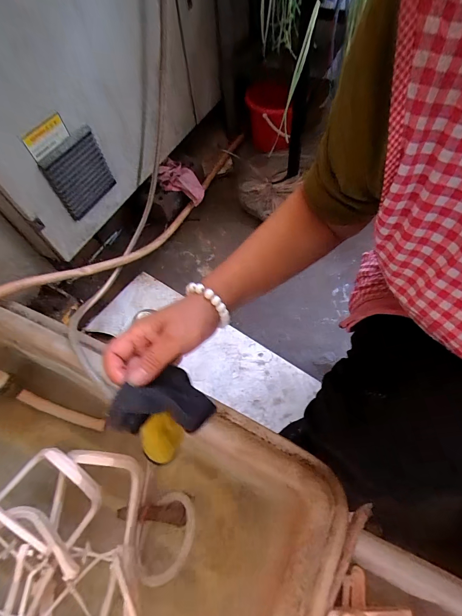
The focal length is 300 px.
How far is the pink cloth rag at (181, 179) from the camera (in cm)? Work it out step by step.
Opposite edges: (158, 169), (204, 193)
Actual span ≈ 18.3 cm
Span in pixels = √((204 - 158)² + (193 - 169)²) = 52 px
Distance = focal length × actual span / span in pixels = 300 × 18.3 / 52 = 105.6 cm
